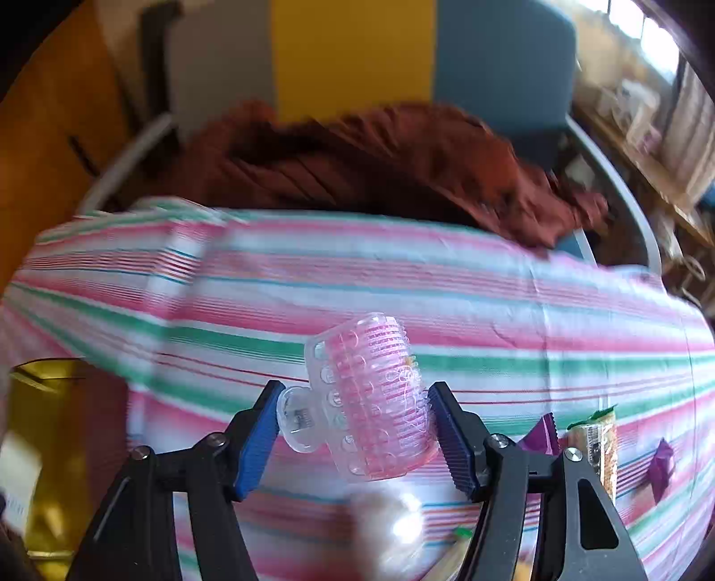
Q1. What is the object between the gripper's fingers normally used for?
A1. Curling hair

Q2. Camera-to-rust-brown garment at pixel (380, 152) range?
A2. 27.3 centimetres

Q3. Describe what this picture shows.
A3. A black and blue two-fingered gripper is around a translucent pink hair roller above a table with a striped cloth, with small wrapped items on the table and a chair with brown fabric on it behind.

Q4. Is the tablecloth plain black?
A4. No, it is striped.

